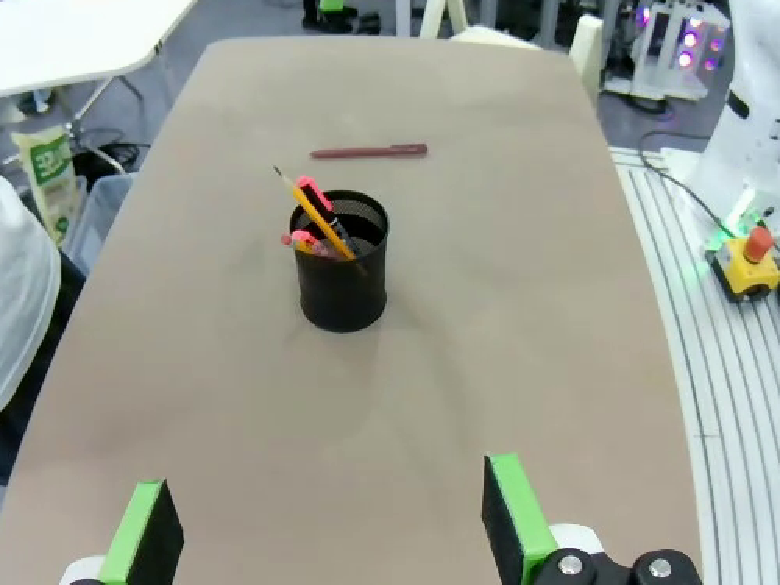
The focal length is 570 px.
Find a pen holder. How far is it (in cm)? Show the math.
Pixel: (343, 297)
Edges: (296, 259), (384, 263)
Size in the image = sqrt((384 - 296)**2 + (263 - 259)**2) = 88 px
True size ~ 7.2 cm
Depth = focal length * true size / size in the image = 570 * 7.2 / 88 = 46.6 cm
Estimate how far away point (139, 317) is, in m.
0.546
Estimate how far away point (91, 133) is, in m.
2.448
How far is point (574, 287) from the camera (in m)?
0.529
